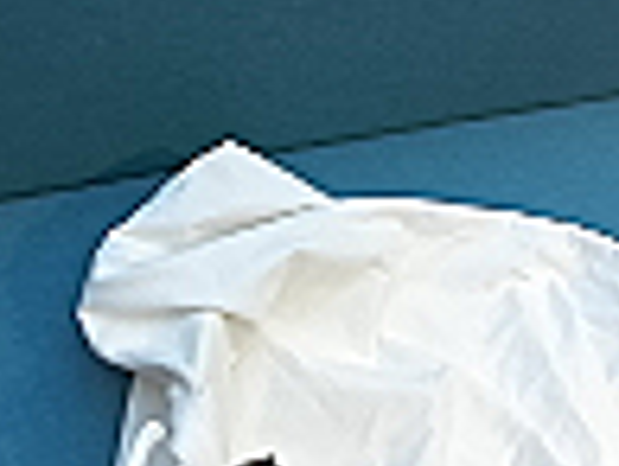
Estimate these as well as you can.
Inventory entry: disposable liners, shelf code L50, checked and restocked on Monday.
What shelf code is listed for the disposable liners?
The shelf code is L50.
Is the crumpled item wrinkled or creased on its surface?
Yes, it has creases and folds across its surface.
distance camera point x=67, y=220
47.2 centimeters
distance camera the spot at x=411, y=354
44.9 centimeters
Point x=539, y=341 farther than point x=41, y=3 by?
9.5 centimeters
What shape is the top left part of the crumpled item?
It comes up to a pointed, roughly triangular peak.
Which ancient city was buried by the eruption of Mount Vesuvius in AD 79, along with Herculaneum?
Pompeii was buried by that eruption.
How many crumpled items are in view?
Just one.
